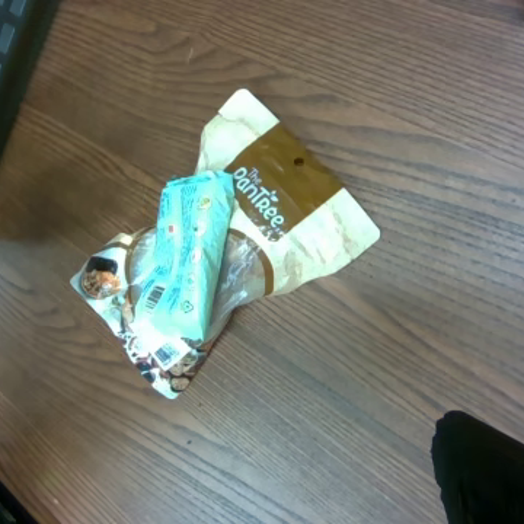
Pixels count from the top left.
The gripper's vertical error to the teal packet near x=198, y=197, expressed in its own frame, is 2.9 cm down.
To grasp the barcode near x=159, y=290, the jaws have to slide left.
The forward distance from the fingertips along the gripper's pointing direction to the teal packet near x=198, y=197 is 25.7 cm.
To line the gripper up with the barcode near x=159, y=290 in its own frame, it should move 4.0 cm left and 10.3 cm down.
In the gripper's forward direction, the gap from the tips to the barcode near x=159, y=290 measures 25.3 cm.
